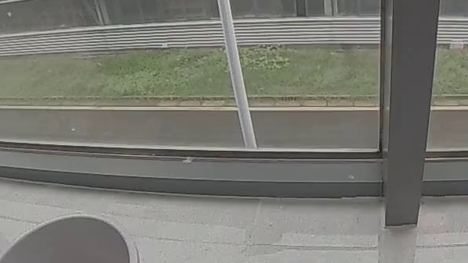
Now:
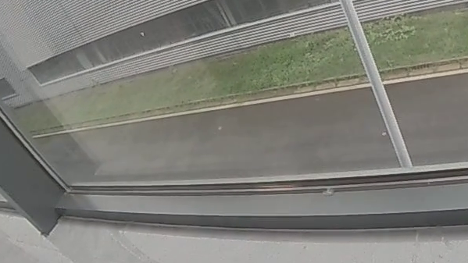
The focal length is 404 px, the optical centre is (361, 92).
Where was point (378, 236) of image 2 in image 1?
[225, 202]
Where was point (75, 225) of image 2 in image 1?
out of view
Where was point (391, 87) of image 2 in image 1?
[252, 72]
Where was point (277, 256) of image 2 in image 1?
[133, 213]
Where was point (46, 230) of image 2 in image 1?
out of view
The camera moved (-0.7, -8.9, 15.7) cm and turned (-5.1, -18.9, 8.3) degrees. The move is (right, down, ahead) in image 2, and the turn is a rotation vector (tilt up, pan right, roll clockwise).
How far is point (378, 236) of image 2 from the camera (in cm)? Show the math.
In image 1: (225, 202)
Lens distortion: too large to triangulate
Depth by eye ≈ 71.2 cm
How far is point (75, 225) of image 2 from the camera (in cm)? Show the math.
In image 1: out of view, so can't triangulate
Depth by eye ≈ 101.9 cm
